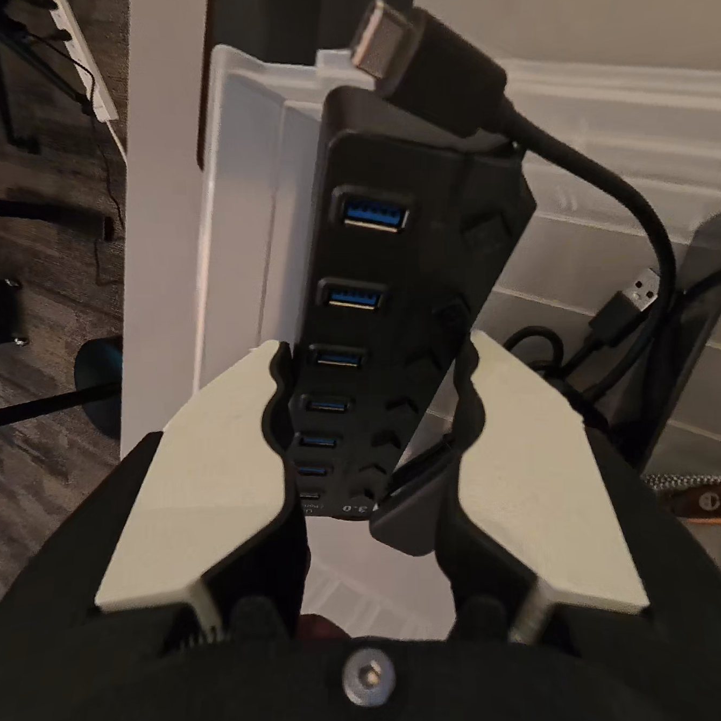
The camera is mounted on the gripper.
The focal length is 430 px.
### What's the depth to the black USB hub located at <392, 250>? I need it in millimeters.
101

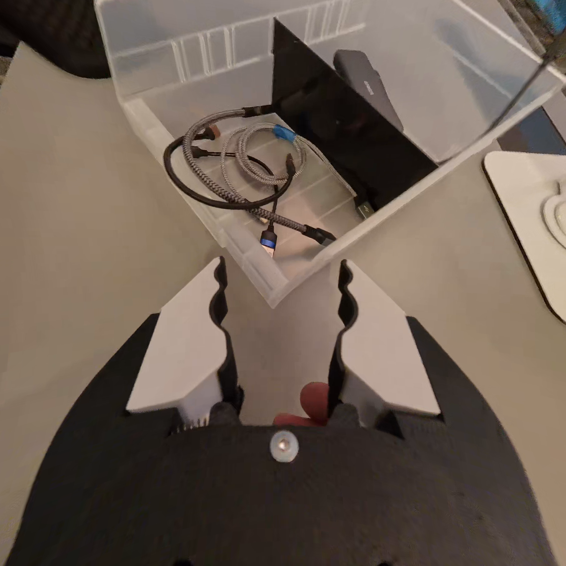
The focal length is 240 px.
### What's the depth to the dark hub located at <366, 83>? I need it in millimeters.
251

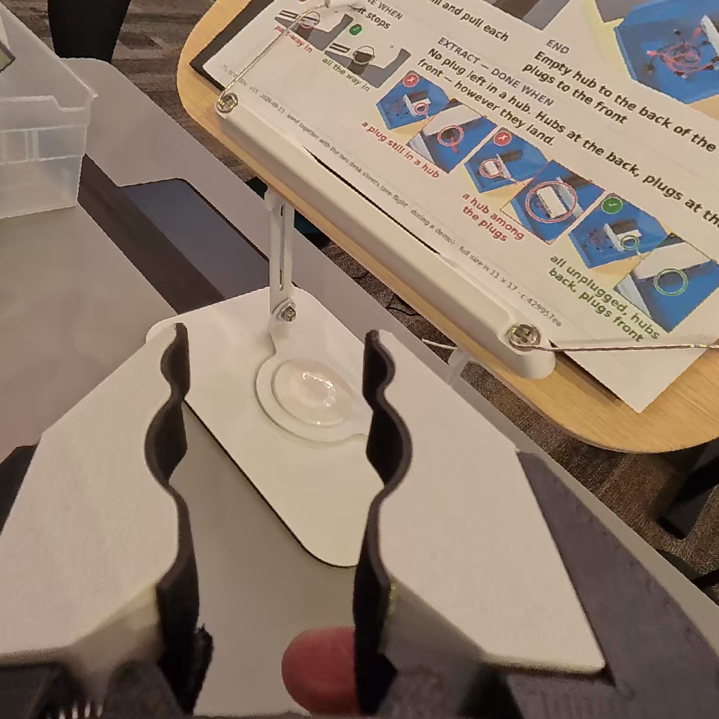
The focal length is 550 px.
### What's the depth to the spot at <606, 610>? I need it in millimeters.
72

